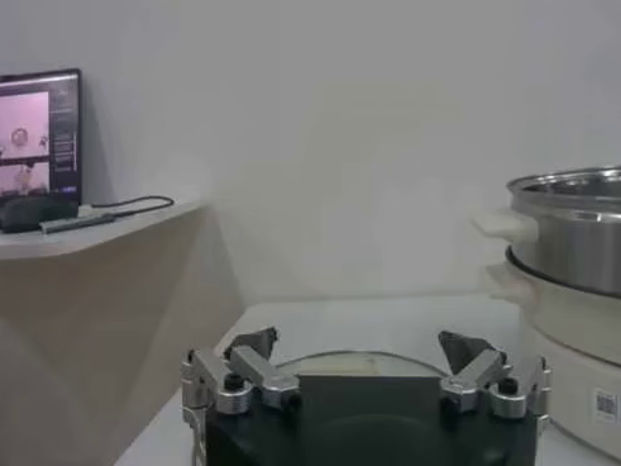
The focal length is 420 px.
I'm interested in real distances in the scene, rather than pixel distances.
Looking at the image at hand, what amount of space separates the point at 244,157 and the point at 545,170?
0.506 meters

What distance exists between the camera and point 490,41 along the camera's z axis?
24.50 inches

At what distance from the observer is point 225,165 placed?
755mm

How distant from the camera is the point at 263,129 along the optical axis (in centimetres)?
72.8

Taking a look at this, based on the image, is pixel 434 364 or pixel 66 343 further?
pixel 66 343

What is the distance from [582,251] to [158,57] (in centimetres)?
71.9

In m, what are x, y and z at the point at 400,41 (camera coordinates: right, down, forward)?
(0.144, -0.305, 0.652)

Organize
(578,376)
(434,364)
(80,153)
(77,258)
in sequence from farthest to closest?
(77,258), (80,153), (434,364), (578,376)

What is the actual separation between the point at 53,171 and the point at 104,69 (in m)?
0.202

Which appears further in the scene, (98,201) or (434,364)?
(98,201)

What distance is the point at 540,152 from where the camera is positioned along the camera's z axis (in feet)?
2.092

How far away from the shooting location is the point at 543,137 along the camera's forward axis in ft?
2.076

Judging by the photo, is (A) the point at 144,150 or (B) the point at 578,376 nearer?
(B) the point at 578,376

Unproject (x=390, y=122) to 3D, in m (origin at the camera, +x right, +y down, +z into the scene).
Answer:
(0.133, -0.183, 0.680)

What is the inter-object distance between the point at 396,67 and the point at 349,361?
0.458 meters

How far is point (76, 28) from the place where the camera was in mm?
764

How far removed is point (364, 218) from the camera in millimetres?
720

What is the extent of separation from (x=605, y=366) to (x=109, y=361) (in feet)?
2.900

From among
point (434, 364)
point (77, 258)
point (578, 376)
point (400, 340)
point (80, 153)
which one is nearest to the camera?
point (578, 376)

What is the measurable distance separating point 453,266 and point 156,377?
0.634m

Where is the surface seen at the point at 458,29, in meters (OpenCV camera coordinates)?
(0.231, -0.316, 0.629)

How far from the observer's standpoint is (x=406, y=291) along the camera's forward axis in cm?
72.7

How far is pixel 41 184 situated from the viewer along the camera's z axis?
2.522ft
